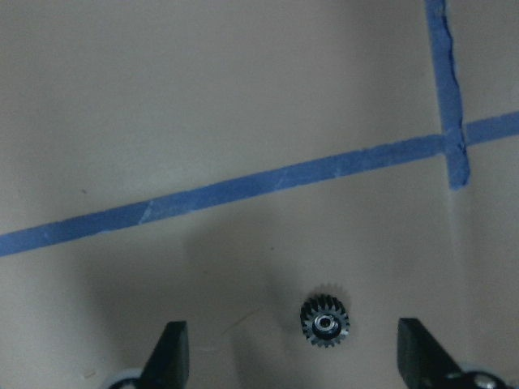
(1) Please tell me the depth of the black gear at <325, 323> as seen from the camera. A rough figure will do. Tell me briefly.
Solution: It's roughly 18 centimeters from the lens.
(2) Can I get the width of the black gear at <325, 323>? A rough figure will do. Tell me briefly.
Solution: I'd put it at 2 centimeters.
